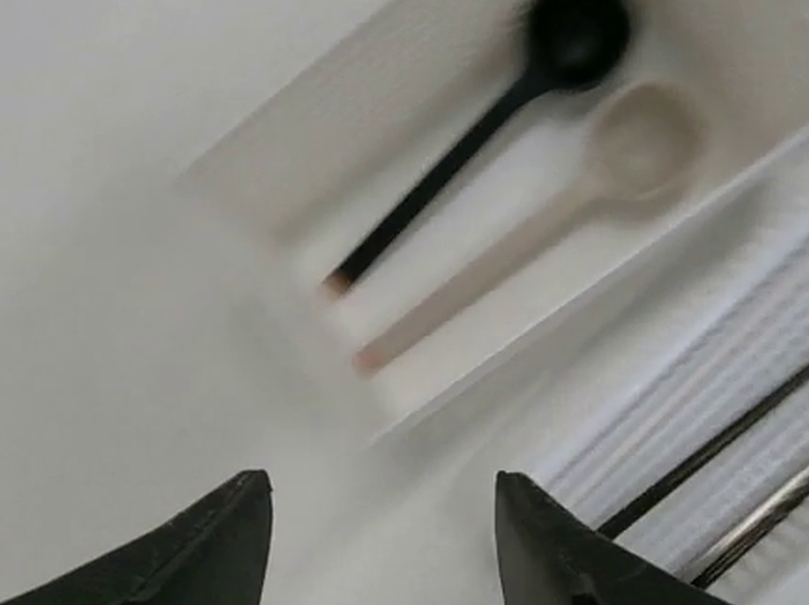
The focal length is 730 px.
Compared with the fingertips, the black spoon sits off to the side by 7.9cm to the right.
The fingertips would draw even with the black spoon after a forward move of 22.9cm.
